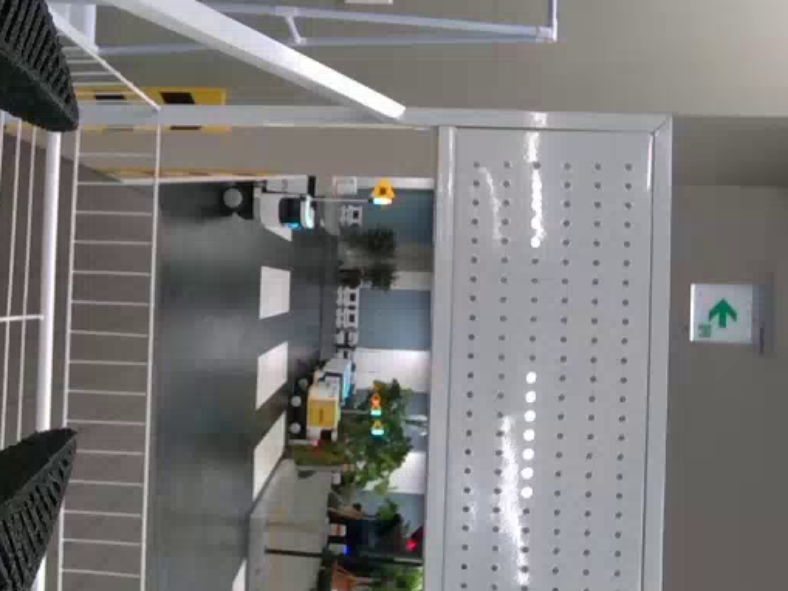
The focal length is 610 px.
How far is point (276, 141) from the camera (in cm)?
179.2
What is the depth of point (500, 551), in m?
0.50
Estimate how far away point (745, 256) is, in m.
2.28
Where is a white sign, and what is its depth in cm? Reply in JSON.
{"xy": [723, 308], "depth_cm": 231.6}
